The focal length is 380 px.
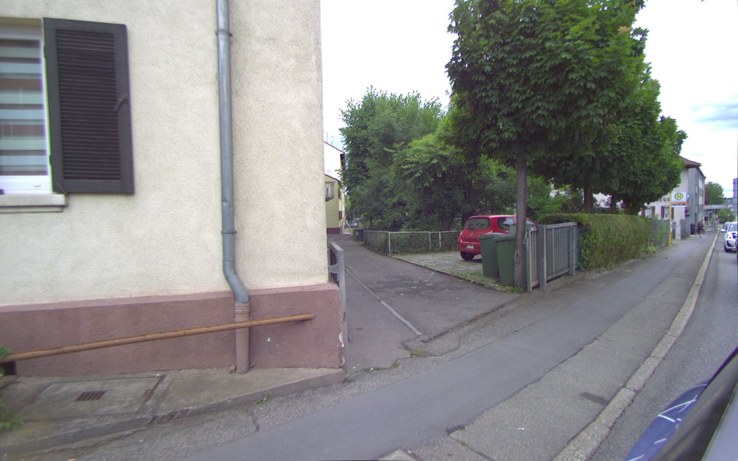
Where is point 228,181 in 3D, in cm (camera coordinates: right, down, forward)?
(-113, -36, 317)

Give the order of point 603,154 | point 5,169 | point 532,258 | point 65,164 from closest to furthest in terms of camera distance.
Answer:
point 65,164
point 5,169
point 532,258
point 603,154

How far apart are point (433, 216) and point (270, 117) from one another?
1671cm

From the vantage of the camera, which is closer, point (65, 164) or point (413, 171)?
point (65, 164)

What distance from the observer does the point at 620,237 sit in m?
11.5

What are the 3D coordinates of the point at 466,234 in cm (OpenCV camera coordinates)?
(335, 25, 1243)

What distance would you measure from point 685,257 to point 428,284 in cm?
1253

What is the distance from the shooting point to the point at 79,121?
3014 mm

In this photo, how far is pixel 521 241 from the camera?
739 cm

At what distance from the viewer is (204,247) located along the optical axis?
3.29 metres

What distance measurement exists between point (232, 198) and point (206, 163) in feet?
1.25

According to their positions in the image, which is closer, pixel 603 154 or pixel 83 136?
pixel 83 136

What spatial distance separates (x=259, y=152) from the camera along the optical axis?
3.34 meters

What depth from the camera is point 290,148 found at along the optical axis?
3390 millimetres

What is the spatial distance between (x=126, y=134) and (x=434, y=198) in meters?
16.6

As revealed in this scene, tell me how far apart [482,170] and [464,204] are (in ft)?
5.87

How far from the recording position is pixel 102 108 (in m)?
3.02

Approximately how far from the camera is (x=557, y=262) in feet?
27.3

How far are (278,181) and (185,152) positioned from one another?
31.3 inches

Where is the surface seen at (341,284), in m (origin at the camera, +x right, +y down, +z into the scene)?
(-0.53, 1.34, 9.14)

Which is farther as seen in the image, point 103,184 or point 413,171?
point 413,171

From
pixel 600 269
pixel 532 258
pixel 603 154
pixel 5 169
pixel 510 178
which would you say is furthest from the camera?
pixel 510 178

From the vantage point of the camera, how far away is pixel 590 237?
31.3 feet
